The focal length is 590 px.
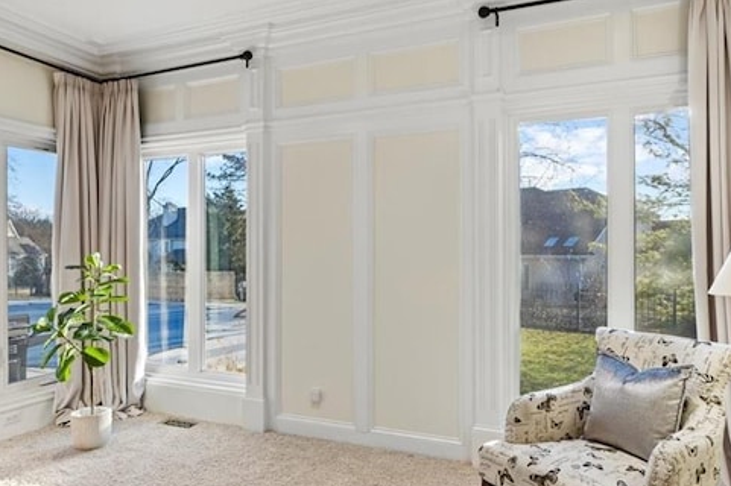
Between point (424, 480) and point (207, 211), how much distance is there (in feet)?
8.28

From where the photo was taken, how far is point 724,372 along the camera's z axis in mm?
2229

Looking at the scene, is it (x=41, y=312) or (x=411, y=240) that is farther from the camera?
(x=41, y=312)

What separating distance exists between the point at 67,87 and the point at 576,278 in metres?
3.80

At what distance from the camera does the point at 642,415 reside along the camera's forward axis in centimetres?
225

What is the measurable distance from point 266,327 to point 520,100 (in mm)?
2220

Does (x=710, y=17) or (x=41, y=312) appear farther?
(x=41, y=312)

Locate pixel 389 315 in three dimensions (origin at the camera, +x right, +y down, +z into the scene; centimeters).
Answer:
(15, 46, 369)

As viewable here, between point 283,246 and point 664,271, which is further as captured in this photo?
point 283,246

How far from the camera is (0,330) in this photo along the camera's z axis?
4.09 metres

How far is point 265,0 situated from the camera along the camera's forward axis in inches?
148

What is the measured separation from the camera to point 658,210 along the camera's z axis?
3108mm

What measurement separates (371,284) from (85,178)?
2.37 meters

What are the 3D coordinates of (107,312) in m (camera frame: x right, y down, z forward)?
(-1.95, 0.52, 4.50)

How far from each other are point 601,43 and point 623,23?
0.14 m

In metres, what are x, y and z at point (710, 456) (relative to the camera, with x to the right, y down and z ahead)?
(1.21, 0.75, 2.00)

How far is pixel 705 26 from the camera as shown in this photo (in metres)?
2.82

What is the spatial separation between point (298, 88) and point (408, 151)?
94cm

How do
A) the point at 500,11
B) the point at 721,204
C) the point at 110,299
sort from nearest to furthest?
the point at 721,204, the point at 500,11, the point at 110,299

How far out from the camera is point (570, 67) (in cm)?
323

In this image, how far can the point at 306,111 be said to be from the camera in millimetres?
3969

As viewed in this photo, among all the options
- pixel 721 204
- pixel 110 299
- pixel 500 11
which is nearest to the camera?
pixel 721 204

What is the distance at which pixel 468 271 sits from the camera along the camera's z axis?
3.43 metres
